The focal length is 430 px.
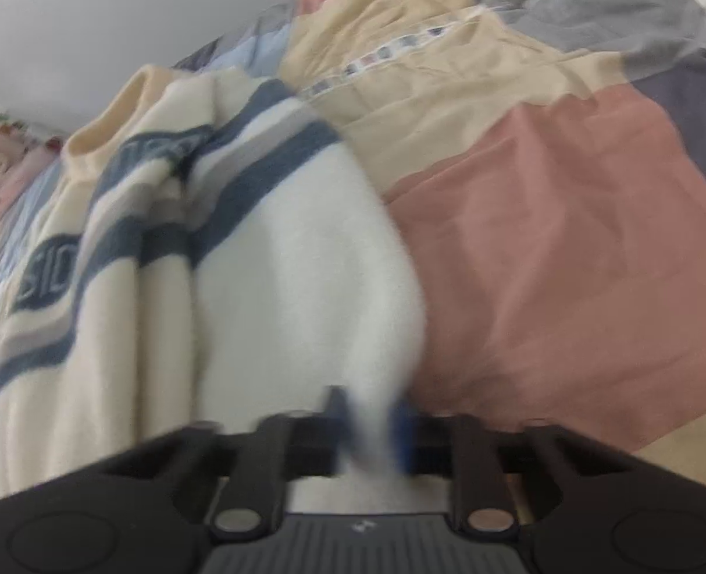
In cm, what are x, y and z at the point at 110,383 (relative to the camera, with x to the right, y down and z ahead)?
(-10.4, 4.1, 16.0)

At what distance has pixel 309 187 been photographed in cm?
21.4

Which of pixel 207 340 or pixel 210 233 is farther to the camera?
pixel 210 233

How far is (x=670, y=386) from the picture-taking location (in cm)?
11.8

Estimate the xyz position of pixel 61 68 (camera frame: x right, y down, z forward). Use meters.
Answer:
(-1.240, -0.922, 1.347)

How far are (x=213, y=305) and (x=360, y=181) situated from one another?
0.307 feet

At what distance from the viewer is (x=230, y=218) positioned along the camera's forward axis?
23.5 cm

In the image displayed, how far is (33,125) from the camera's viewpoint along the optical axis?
1522mm

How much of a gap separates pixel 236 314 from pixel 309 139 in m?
0.112

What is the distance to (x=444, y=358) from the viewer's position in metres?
0.164

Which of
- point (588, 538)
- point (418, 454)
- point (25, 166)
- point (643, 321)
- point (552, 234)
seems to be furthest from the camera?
point (25, 166)

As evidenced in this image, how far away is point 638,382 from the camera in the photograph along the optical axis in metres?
0.125

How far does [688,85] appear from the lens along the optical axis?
0.558 feet

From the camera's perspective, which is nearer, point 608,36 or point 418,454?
point 418,454

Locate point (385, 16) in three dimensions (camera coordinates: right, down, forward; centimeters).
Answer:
(3.1, -27.4, 37.6)

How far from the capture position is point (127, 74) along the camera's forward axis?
145.0 cm

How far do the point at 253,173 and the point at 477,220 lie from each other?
0.133 m

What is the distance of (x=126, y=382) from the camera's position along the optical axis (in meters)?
0.164

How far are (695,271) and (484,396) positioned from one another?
10.4 cm

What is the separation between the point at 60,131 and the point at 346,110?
1974 mm

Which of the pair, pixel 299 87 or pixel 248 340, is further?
pixel 299 87

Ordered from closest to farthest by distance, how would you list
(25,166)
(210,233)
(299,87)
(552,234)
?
(552,234) < (210,233) < (299,87) < (25,166)

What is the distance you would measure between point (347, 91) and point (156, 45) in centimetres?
152.2
